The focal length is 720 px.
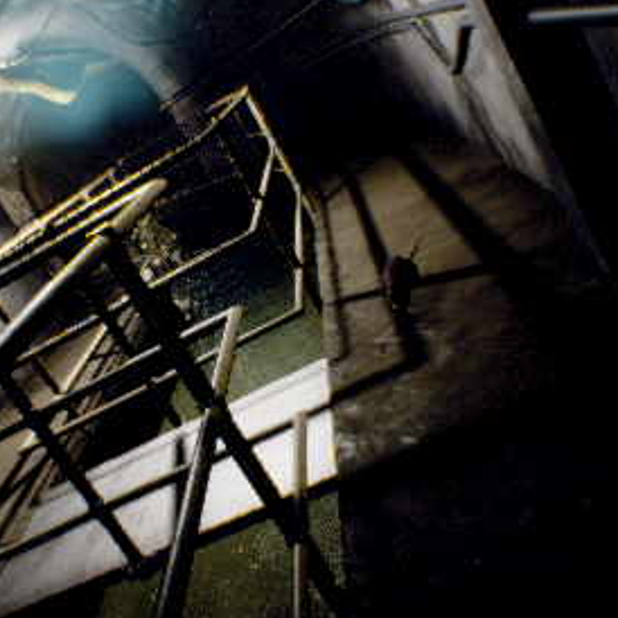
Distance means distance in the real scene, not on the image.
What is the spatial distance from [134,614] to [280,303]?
4.62 meters

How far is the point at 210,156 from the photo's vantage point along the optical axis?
42.6 feet

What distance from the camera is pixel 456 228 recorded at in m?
4.38

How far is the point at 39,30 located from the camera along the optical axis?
1171 centimetres

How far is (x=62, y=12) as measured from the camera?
11.1 m

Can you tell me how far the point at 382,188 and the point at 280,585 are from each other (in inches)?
137

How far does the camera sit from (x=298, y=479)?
7.28ft

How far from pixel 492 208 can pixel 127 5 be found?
8.69 m

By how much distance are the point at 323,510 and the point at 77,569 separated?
1701 mm

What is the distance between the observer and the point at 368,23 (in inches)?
276

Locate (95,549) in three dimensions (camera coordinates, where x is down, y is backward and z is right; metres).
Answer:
(1.07, -3.09, -0.95)

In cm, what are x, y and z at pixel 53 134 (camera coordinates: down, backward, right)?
(-485, -1930, -714)

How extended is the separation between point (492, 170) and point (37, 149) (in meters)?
15.7

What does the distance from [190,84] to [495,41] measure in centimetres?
1011

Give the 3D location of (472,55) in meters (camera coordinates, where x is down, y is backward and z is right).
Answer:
(-1.42, -4.22, 0.89)

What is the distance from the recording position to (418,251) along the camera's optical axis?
4.37 meters

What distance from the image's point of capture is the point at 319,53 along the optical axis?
9.20 metres

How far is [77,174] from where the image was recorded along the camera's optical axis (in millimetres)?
20344
